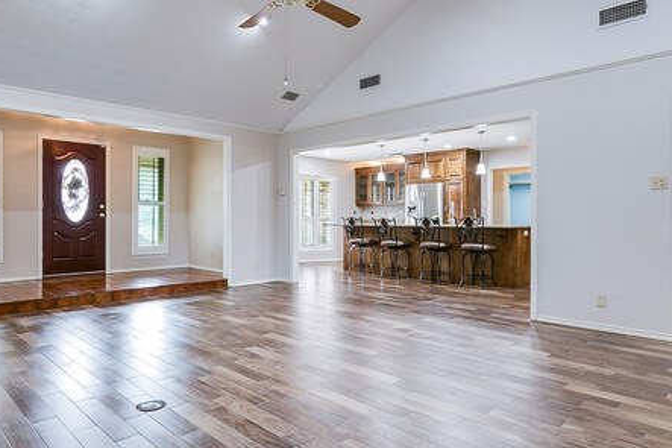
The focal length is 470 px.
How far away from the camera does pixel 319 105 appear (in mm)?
7152

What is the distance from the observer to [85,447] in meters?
2.19

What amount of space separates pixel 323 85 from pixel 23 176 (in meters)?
4.69

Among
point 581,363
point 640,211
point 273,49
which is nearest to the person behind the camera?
point 581,363

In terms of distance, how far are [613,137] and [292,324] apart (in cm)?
358

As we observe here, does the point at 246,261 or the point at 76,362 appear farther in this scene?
the point at 246,261

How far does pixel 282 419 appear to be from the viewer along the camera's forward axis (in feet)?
8.41

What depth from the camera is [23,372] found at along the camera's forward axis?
314 centimetres

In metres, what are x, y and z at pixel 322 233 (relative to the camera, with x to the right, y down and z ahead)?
(-0.38, 0.22, 11.91)

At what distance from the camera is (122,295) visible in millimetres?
5864

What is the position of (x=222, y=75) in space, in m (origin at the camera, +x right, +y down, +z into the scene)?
(-1.50, -1.95, 5.91)

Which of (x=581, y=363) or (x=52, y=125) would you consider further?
(x=52, y=125)

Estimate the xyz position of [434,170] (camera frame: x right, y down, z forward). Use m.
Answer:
(2.22, -1.23, 10.84)

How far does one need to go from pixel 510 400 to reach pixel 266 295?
407 cm

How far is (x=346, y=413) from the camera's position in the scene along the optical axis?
2.67 meters

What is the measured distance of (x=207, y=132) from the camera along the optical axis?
687cm

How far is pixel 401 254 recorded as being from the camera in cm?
881

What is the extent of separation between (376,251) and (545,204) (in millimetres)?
4482

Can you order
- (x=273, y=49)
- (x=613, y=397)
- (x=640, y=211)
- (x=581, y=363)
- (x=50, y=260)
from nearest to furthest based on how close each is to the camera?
(x=613, y=397)
(x=581, y=363)
(x=640, y=211)
(x=273, y=49)
(x=50, y=260)

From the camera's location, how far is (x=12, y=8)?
3942 millimetres

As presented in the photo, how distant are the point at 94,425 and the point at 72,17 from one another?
3.83 m

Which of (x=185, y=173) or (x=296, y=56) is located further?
(x=185, y=173)

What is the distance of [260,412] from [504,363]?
76.5 inches
